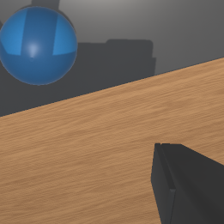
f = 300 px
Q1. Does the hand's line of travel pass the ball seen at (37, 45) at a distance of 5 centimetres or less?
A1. Yes.

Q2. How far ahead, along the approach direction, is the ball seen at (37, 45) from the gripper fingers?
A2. Roughly 0.105 metres ahead of the tips.

